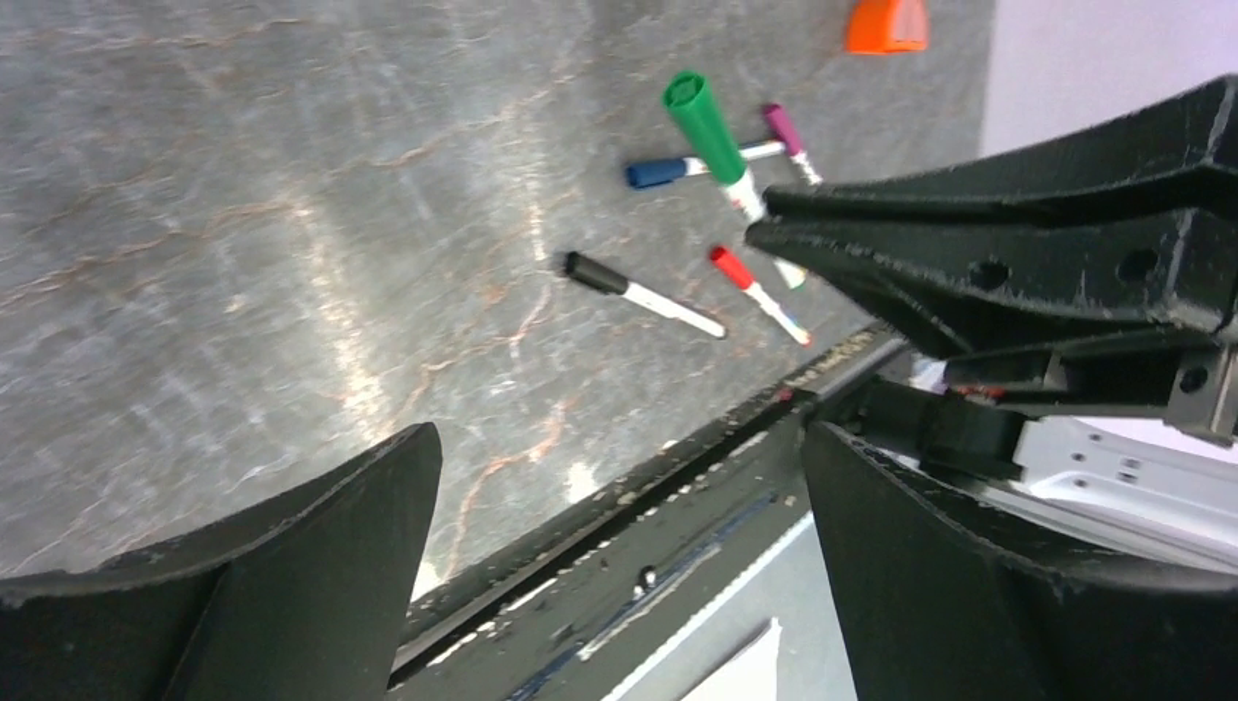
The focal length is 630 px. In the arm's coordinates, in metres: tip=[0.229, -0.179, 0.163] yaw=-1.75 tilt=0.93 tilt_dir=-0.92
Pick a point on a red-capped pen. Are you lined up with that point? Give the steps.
Red-capped pen: pixel (729, 263)
Spot straight below the gripper: (368, 330)
Error right in the image ~ 0.229 m
Error up in the image ~ 0.011 m
Image right, in the arm's axes = (cos(yaw), sin(yaw)) = (cos(-1.75), sin(-1.75)) = (-0.178, -0.984)
Image up, in the arm's axes = (-sin(yaw), cos(yaw)) = (0.984, -0.178)
Move = error right * image right + error up * image up = 0.229 * (-0.178, -0.984) + 0.011 * (0.984, -0.178) = (-0.030, -0.227) m
New position = tip + move = (0.229, -0.179) + (-0.030, -0.227) = (0.199, -0.406) m
Length of the move = sqrt((-0.030)**2 + (-0.227)**2) = 0.229 m
Lined up (within 0.02 m)? 0.229 >= 0.02, so no
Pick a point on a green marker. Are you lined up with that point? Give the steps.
Green marker: pixel (689, 102)
Spot straight below the gripper: (368, 330)
Error right in the image ~ 0.025 m
Error up in the image ~ 0.076 m
Image right, in the arm's axes = (cos(yaw), sin(yaw)) = (cos(-1.75), sin(-1.75)) = (-0.178, -0.984)
Image up, in the arm's axes = (-sin(yaw), cos(yaw)) = (0.984, -0.178)
Move = error right * image right + error up * image up = 0.025 * (-0.178, -0.984) + 0.076 * (0.984, -0.178) = (0.070, -0.038) m
New position = tip + move = (0.229, -0.179) + (0.070, -0.038) = (0.299, -0.217) m
Length of the move = sqrt(0.070**2 + (-0.038)**2) = 0.080 m
Lined up (within 0.02 m)? 0.080 >= 0.02, so no
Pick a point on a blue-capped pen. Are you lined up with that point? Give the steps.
Blue-capped pen: pixel (651, 174)
Spot straight below the gripper: (368, 330)
Error right in the image ~ 0.155 m
Error up in the image ~ 0.065 m
Image right, in the arm's axes = (cos(yaw), sin(yaw)) = (cos(-1.75), sin(-1.75)) = (-0.178, -0.984)
Image up, in the arm's axes = (-sin(yaw), cos(yaw)) = (0.984, -0.178)
Move = error right * image right + error up * image up = 0.155 * (-0.178, -0.984) + 0.065 * (0.984, -0.178) = (0.036, -0.164) m
New position = tip + move = (0.229, -0.179) + (0.036, -0.164) = (0.265, -0.343) m
Length of the move = sqrt(0.036**2 + (-0.164)**2) = 0.168 m
Lined up (within 0.02 m)? 0.168 >= 0.02, so no
